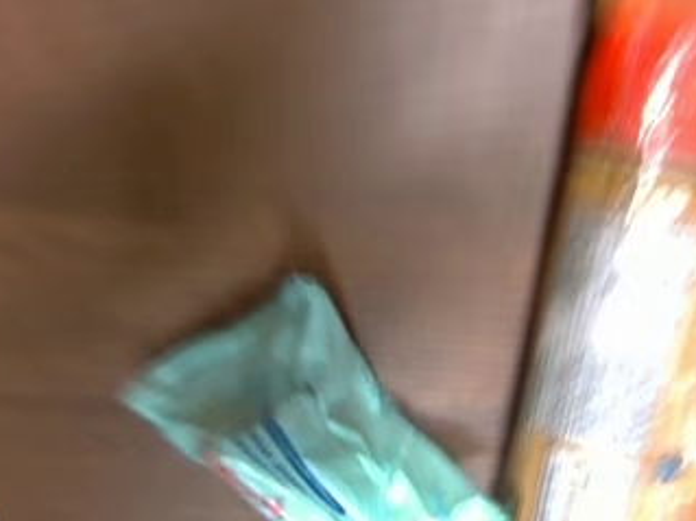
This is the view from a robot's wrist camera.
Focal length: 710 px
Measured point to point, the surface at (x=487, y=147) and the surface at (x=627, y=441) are 110 mm apart.
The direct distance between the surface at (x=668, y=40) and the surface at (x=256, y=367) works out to 163 mm.
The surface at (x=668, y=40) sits 203 mm from the camera.
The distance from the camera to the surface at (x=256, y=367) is 240 mm.
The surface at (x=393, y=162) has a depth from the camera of 242 mm.
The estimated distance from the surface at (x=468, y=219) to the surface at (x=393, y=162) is 33 mm.
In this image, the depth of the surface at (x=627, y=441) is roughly 233 mm.
